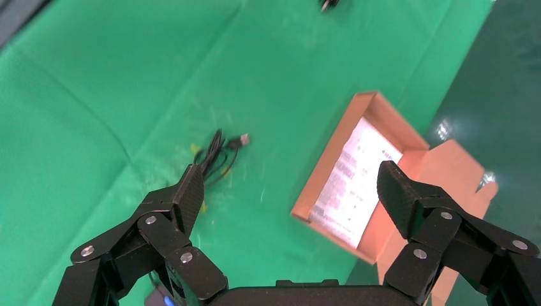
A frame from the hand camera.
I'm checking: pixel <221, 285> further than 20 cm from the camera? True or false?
false
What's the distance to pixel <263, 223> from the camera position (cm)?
43.3 cm
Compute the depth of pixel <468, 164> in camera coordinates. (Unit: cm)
57.1 cm
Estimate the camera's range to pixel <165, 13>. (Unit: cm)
33.8 cm
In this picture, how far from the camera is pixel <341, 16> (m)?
0.466 m
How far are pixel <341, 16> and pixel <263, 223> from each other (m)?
0.365 m
